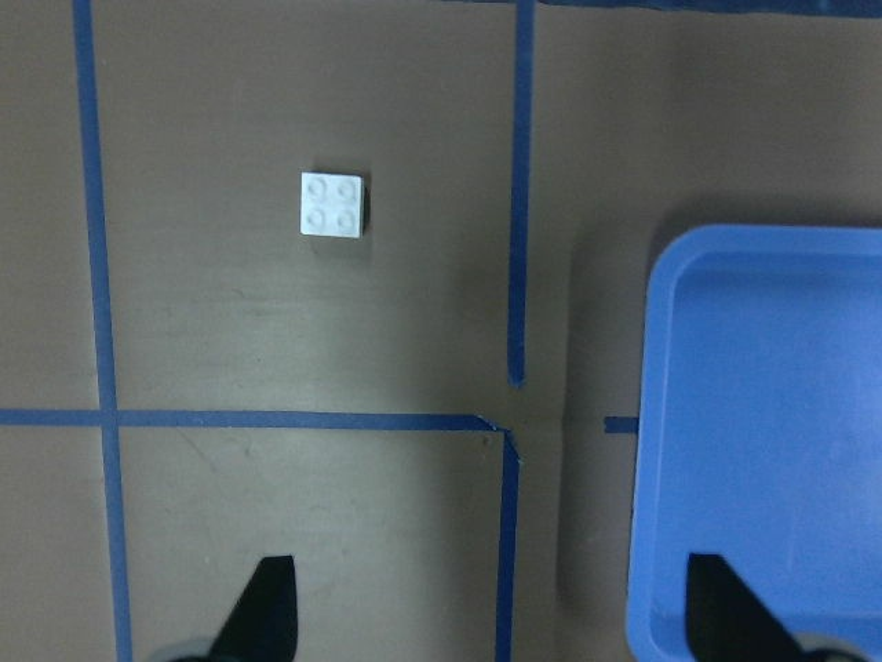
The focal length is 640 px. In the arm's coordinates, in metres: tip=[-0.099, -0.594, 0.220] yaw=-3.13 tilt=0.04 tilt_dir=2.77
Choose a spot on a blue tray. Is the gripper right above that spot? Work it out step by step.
Blue tray: at (761, 447)
Spot straight below the gripper: (454, 381)
Offset right in the picture ~ 0.188 m
Offset up in the picture ~ -0.046 m
Picture right, in the arm's axes = (cos(yaw), sin(yaw)) = (cos(-3.13), sin(-3.13)) = (-1.000, -0.012)
Picture up, in the arm's axes = (-sin(yaw), cos(yaw)) = (0.012, -1.000)
Move = offset right * picture right + offset up * picture up = 0.188 * (-1.000, -0.012) + (-0.046) * (0.012, -1.000) = (-0.189, 0.044) m
Goal = tip + move = (-0.099, -0.594) + (-0.189, 0.044) = (-0.288, -0.550) m
Length of the move = sqrt((-0.189)**2 + 0.044**2) = 0.194 m
Lined up (within 0.02 m)? 0.194 >= 0.02, so no
